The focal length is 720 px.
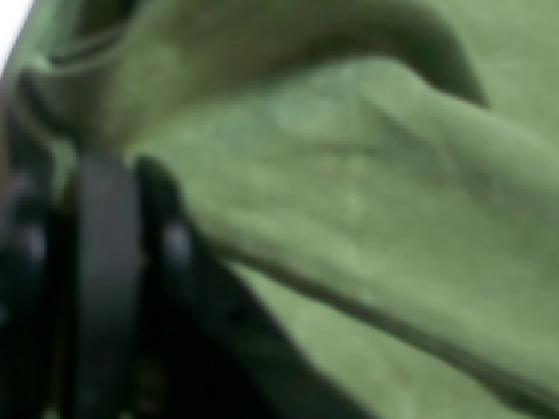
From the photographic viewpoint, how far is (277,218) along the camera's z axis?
160 millimetres

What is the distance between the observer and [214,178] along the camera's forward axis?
15.2 cm

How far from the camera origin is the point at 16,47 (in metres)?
0.129

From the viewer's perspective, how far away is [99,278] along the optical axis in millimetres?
96

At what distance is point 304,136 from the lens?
0.544 feet

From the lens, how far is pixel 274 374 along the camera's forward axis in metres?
0.079

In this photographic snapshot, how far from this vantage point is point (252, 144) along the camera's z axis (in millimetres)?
158

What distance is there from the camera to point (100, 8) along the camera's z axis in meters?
0.134
